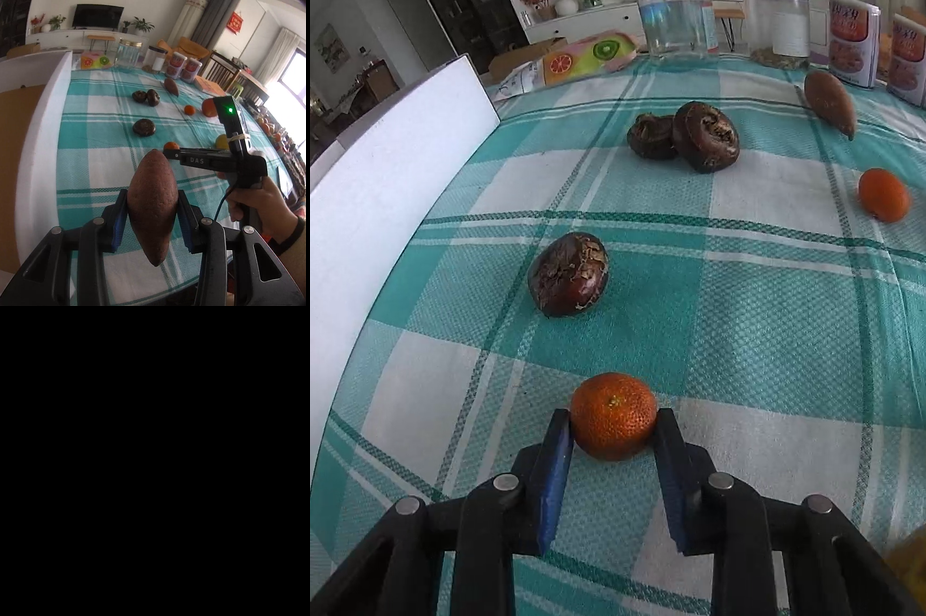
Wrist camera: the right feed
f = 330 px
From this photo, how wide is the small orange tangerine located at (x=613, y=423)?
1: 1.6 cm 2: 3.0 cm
2
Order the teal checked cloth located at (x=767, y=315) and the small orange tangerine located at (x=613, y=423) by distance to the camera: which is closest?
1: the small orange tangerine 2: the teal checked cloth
1
